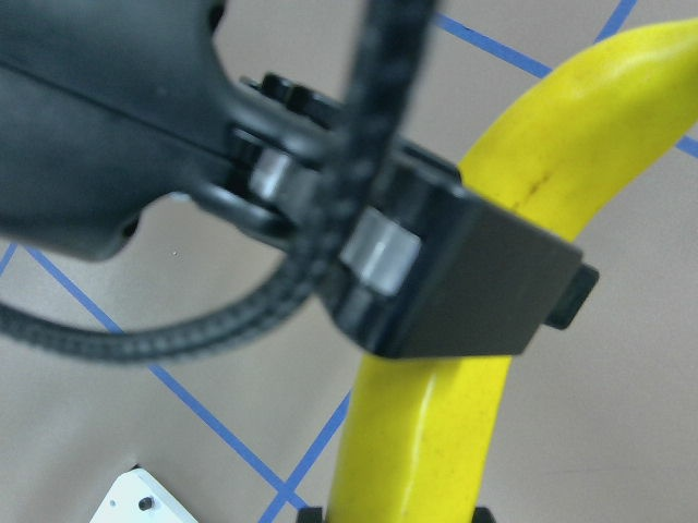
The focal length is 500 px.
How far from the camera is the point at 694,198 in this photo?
0.342 metres

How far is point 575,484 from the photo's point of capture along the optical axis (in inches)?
13.93

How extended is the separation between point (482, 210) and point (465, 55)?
0.370m

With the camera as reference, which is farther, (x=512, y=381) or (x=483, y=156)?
(x=512, y=381)

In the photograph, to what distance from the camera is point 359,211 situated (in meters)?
0.072

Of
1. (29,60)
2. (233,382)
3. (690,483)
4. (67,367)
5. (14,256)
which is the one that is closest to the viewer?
(29,60)

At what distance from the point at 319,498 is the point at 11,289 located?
0.402 meters

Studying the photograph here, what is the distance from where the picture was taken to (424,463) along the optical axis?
0.106 metres

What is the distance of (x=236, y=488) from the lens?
1.441 ft

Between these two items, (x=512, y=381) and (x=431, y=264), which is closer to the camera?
(x=431, y=264)

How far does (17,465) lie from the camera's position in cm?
52.4

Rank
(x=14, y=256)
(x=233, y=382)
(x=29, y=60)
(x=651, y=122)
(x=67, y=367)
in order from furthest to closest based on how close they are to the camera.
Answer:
(x=14, y=256) > (x=67, y=367) > (x=233, y=382) > (x=651, y=122) > (x=29, y=60)

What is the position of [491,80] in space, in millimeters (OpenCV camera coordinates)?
(111, -140, 392)

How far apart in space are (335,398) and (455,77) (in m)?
0.278

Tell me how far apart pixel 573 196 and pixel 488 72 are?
0.940ft

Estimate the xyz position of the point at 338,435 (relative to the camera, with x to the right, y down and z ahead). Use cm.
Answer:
(-0.9, 14.4, 41.3)

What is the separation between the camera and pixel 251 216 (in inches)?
3.31

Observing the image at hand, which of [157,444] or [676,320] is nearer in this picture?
[676,320]

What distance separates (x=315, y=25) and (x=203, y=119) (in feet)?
1.347

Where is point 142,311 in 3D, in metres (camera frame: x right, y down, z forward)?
(-0.200, 0.050, 0.486)

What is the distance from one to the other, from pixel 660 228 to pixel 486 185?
0.911 feet

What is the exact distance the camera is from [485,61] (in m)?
0.394

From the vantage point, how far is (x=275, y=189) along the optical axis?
0.083 m
